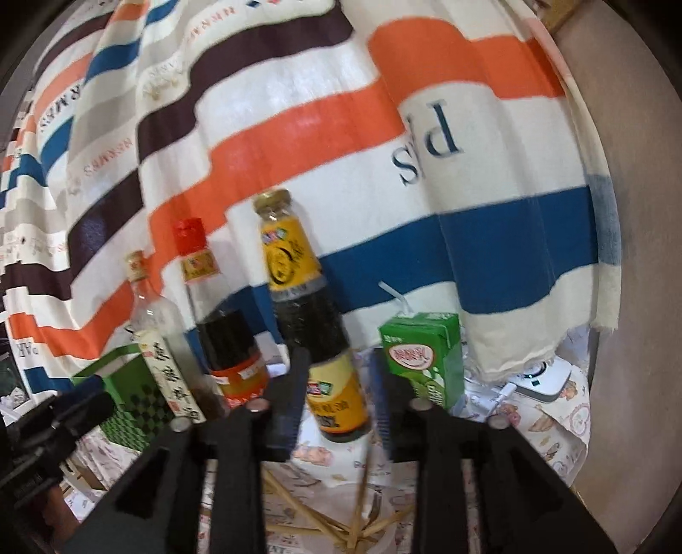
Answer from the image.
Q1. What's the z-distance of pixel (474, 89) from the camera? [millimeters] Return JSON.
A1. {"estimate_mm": 104}

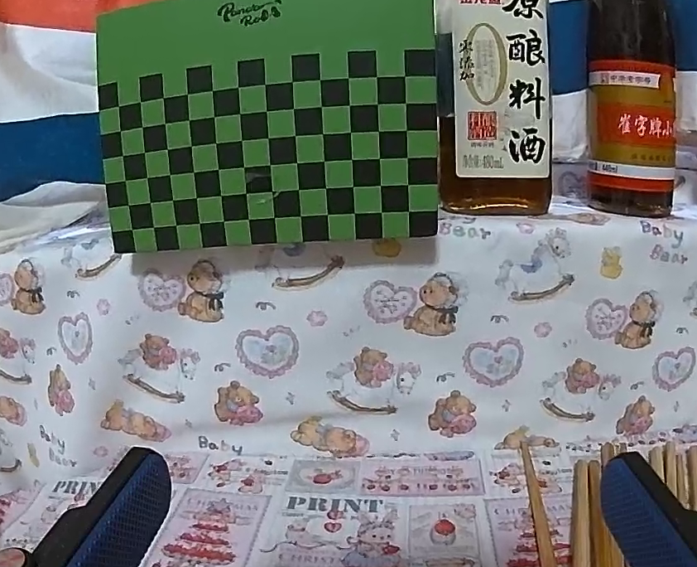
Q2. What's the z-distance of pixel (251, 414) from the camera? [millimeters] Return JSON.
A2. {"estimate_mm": 300}

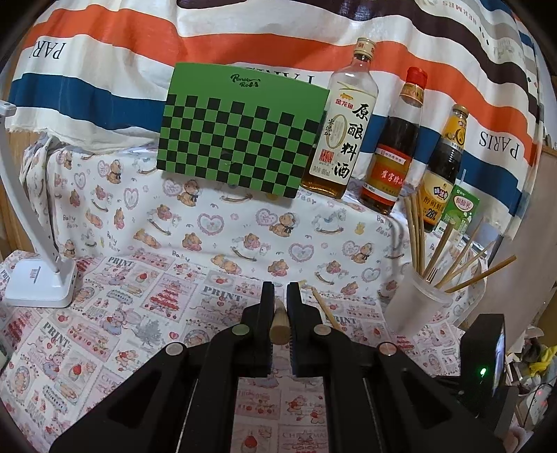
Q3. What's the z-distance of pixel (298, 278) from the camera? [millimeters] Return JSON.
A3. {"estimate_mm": 324}

